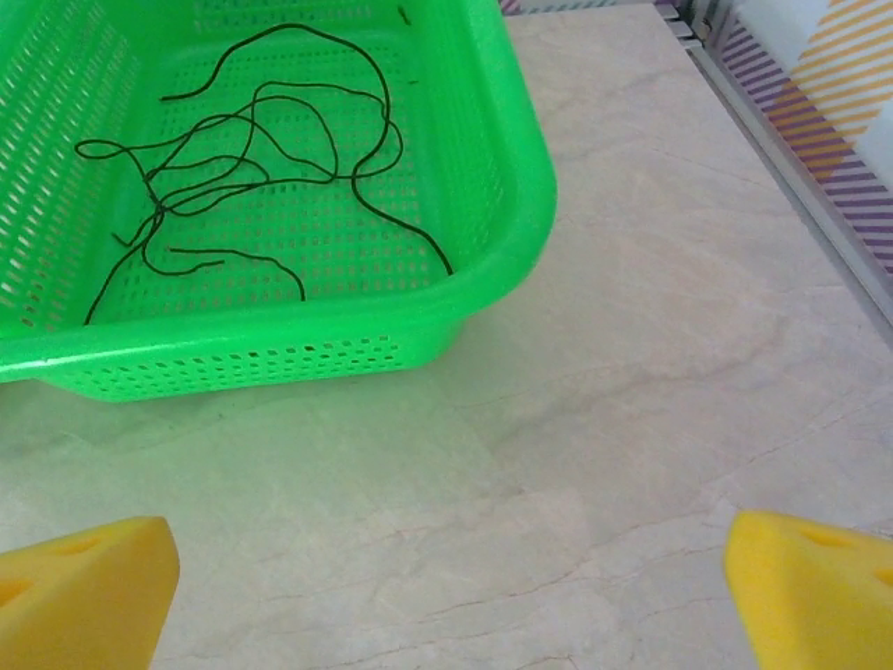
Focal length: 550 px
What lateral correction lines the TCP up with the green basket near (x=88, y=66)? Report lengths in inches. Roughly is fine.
Around 9in left.
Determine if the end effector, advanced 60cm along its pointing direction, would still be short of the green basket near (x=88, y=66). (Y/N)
N
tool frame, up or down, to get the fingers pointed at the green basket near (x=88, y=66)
Go up.
